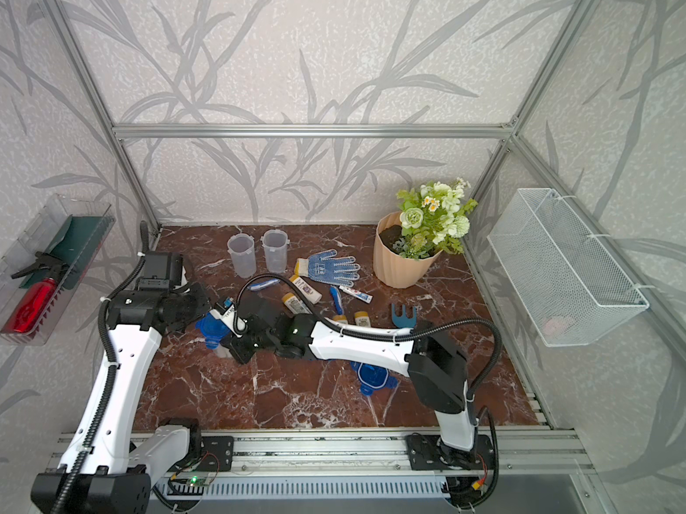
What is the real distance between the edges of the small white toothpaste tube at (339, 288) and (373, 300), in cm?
11.4
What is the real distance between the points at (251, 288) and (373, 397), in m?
0.476
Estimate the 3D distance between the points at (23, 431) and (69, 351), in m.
0.186
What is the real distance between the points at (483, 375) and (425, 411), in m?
0.371
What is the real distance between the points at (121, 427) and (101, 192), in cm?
75.9
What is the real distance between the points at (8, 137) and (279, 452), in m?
0.890
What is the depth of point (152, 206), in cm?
119.0
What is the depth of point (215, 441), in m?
0.766
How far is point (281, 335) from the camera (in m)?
0.628
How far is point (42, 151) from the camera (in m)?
0.728
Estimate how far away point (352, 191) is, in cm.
117.2
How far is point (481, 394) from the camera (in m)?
0.847
